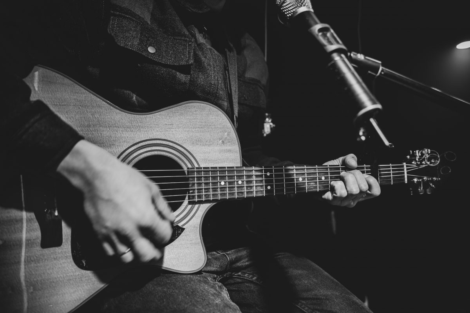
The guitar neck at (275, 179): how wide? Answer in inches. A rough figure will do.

2 in or so.

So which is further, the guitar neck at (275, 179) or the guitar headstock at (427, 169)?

The guitar headstock is further.

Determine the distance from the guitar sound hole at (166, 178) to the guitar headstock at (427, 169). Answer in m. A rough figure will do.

About 0.58 m.

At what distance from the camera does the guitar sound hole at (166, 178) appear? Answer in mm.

Maybe 429 mm.

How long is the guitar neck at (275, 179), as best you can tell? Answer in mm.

That's around 406 mm.

